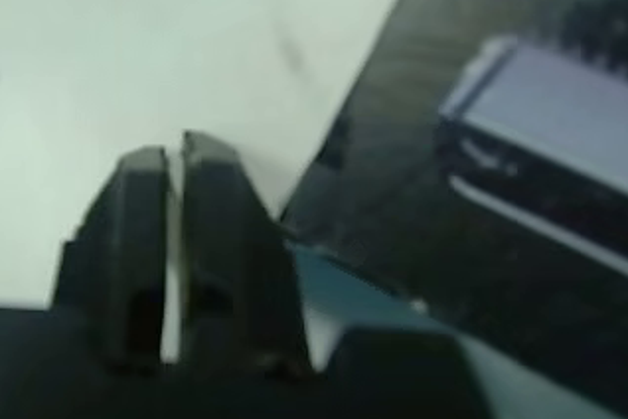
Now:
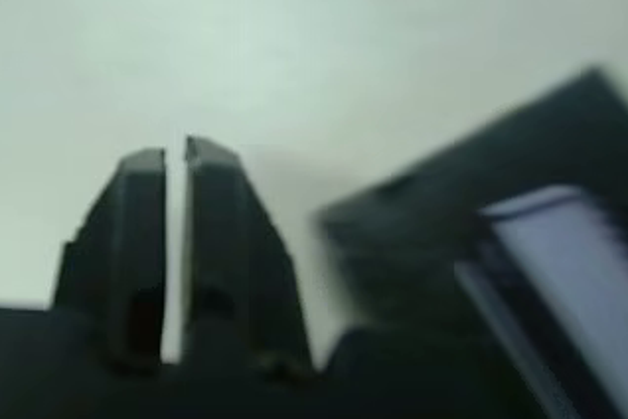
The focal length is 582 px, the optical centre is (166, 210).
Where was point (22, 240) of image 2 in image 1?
out of view
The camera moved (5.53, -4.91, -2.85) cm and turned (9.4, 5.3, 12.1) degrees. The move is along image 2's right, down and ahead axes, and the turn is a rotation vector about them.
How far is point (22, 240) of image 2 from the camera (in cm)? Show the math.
Same point in image 1: out of view, so can't triangulate
Depth by eye ≈ 13.7 cm
